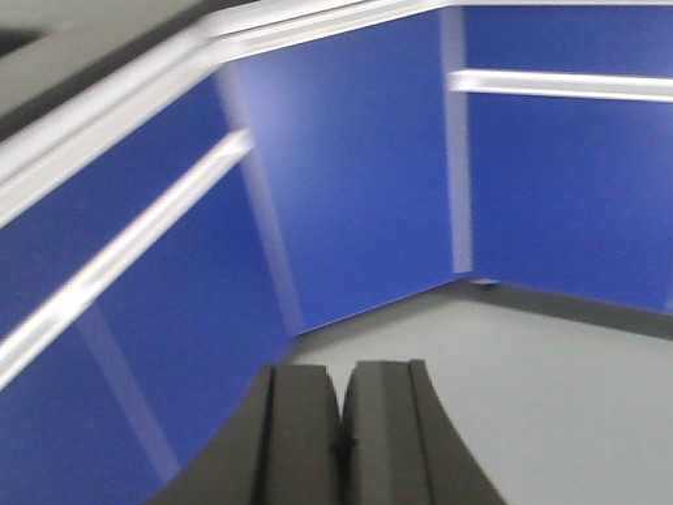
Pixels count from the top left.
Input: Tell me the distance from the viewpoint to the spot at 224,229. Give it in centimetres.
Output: around 100.5 centimetres
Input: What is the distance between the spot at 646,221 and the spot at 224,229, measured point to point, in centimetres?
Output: around 70.2 centimetres
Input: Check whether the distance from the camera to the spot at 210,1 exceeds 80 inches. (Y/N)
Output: N
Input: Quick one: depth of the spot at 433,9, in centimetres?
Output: around 100.0 centimetres
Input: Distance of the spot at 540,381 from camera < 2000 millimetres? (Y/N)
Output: Y
